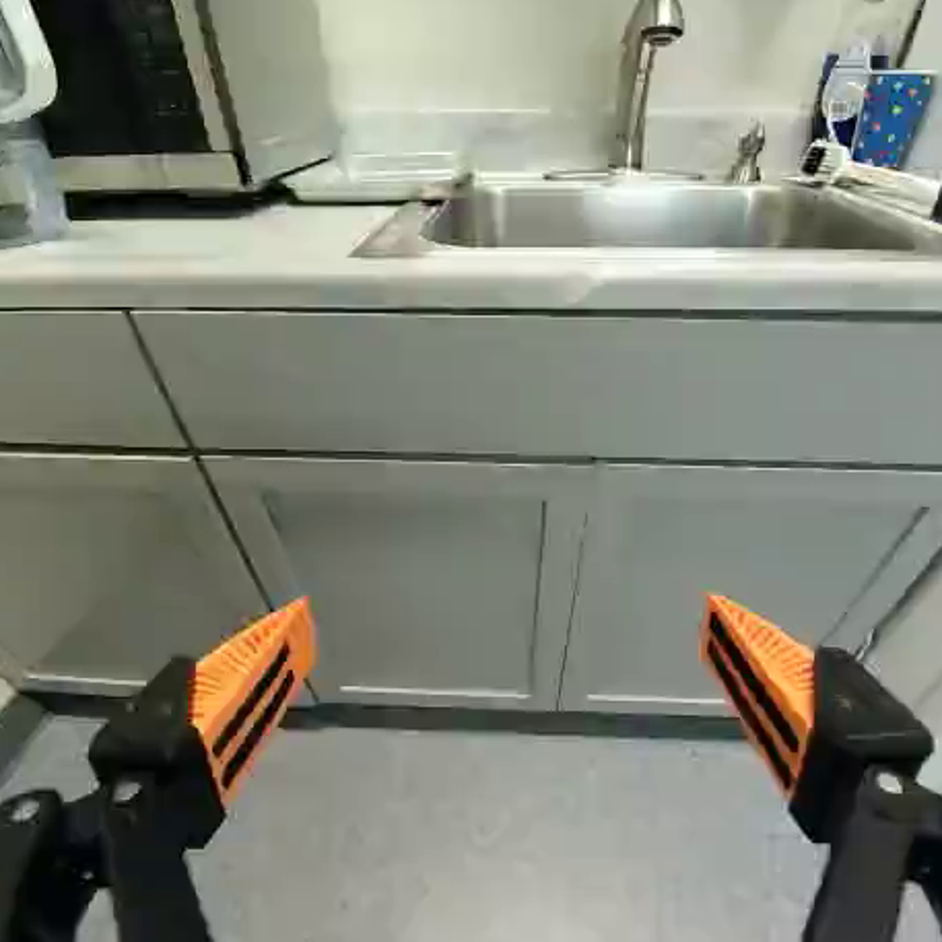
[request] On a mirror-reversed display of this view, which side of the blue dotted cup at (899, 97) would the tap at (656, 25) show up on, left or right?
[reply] right
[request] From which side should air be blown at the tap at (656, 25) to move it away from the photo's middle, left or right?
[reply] left
